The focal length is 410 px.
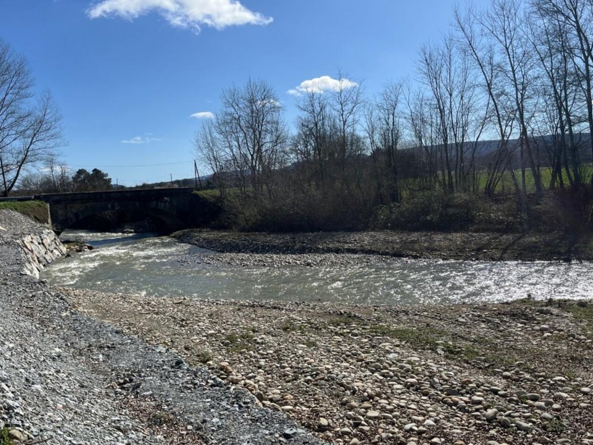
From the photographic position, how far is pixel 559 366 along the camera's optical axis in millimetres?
7497

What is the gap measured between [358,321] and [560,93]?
985 inches

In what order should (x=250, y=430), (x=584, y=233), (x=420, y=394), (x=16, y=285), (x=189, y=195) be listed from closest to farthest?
1. (x=250, y=430)
2. (x=420, y=394)
3. (x=16, y=285)
4. (x=584, y=233)
5. (x=189, y=195)

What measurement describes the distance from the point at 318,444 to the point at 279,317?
653cm

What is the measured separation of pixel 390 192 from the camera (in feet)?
115

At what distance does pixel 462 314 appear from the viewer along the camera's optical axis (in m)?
11.3

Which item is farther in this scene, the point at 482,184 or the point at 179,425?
the point at 482,184

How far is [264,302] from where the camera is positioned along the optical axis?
46.4ft

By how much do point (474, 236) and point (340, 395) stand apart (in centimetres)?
2098

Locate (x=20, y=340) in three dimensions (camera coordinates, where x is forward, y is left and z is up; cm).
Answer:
(796, 530, -226)

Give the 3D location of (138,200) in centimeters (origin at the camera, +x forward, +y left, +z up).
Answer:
(4095, 1563, 215)

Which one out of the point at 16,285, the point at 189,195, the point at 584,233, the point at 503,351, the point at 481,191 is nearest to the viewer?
the point at 503,351

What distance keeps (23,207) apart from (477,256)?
3192 centimetres

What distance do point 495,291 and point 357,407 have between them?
10.6 metres

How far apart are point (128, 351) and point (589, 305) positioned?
1177 centimetres

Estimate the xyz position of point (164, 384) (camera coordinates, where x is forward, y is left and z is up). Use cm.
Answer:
(688, 219, -269)

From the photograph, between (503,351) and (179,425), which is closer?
(179,425)

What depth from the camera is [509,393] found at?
21.3ft

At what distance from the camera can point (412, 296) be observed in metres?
14.8

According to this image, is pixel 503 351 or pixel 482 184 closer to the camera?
pixel 503 351

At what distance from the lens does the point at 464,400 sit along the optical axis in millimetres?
6273

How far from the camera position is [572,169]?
30.4 metres

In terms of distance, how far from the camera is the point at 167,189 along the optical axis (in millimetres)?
43097
